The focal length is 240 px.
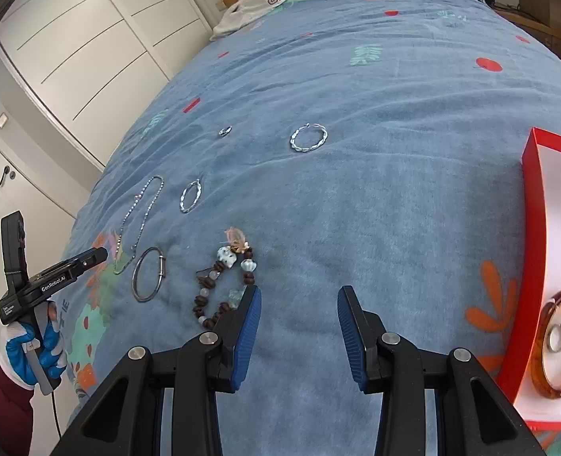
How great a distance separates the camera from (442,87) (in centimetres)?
20.1

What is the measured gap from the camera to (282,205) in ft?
0.670

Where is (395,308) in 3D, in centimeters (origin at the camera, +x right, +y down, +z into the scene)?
(6.9, 4.8, 13.0)

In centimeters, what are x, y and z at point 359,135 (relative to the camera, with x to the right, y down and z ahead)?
(7.2, -8.6, 20.9)

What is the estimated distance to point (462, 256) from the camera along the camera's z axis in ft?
0.409

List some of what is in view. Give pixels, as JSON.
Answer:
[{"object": "red box", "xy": [532, 244]}, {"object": "beaded bracelet", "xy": [224, 280]}]

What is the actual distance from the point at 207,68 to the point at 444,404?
83.7 centimetres

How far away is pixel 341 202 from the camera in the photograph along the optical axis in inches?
7.15

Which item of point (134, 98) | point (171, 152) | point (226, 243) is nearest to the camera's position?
point (226, 243)

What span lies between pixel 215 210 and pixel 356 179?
0.141 metres

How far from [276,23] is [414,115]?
2.720 feet

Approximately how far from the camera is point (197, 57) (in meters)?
0.902

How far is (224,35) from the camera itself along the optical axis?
971 millimetres

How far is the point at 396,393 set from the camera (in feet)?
0.162

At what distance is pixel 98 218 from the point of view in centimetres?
42.6

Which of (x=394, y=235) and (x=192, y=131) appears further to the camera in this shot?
(x=192, y=131)

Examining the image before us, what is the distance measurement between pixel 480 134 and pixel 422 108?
67 millimetres

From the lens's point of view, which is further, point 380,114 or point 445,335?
point 380,114
